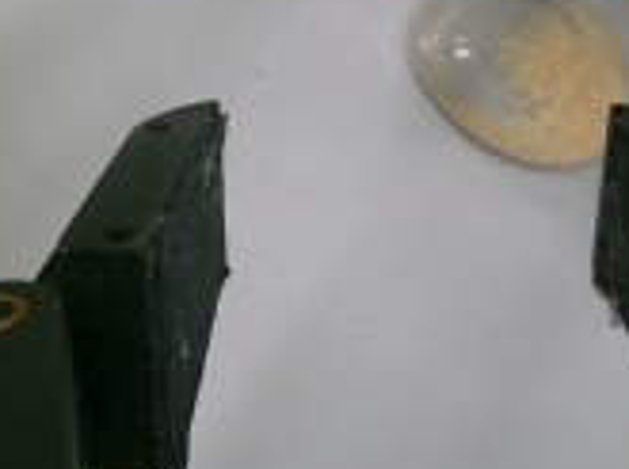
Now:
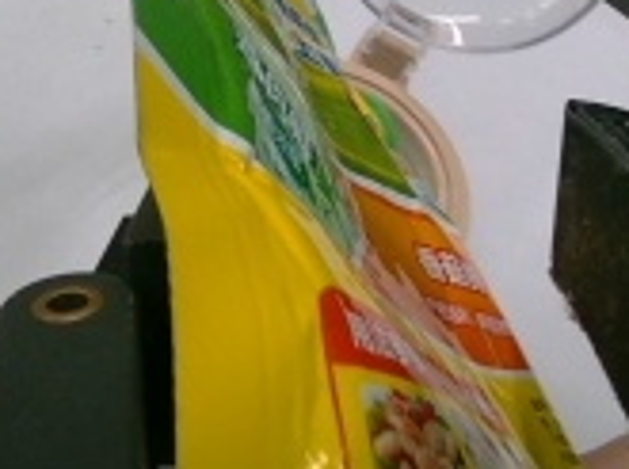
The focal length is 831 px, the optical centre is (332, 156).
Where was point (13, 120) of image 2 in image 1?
out of view
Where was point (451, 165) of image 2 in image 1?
out of view
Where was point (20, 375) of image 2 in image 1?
on the gripper
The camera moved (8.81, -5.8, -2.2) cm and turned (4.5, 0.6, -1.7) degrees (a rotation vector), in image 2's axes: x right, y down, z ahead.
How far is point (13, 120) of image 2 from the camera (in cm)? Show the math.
In image 1: out of view, so can't triangulate
Depth ≈ 30.3 cm
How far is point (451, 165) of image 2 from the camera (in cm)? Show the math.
In image 1: out of view, so can't triangulate
Depth ≈ 23.9 cm
